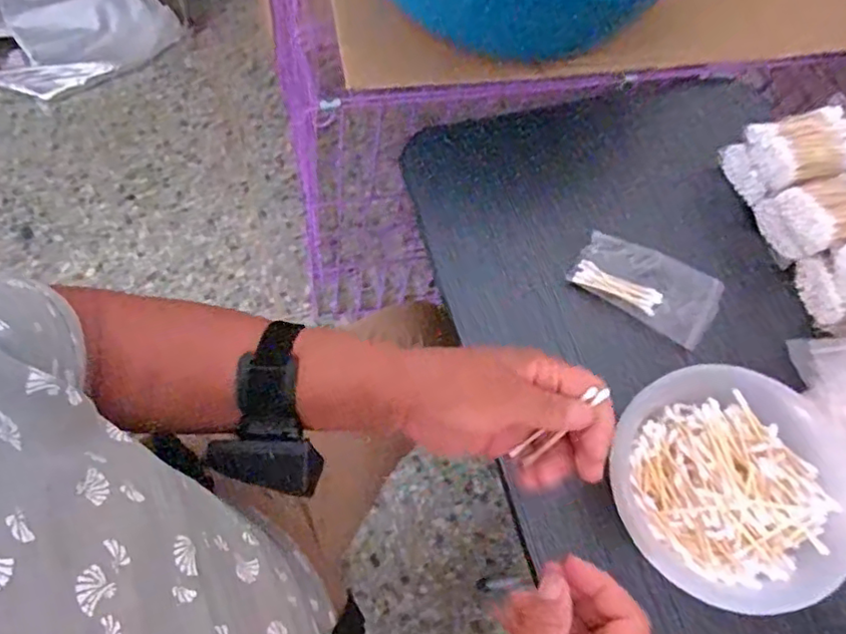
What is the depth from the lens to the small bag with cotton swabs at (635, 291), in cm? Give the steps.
Edge pixels: (584, 247), (712, 322)
Actual size parallel to the image plane ≈ 13.2 cm
Size in the image = √((712 − 584)² + (322 − 247)²) = 148 px
Focal length ≈ 610 px
Depth = focal length × actual size / size in the image = 610 × 13.2 / 148 = 54.4 cm
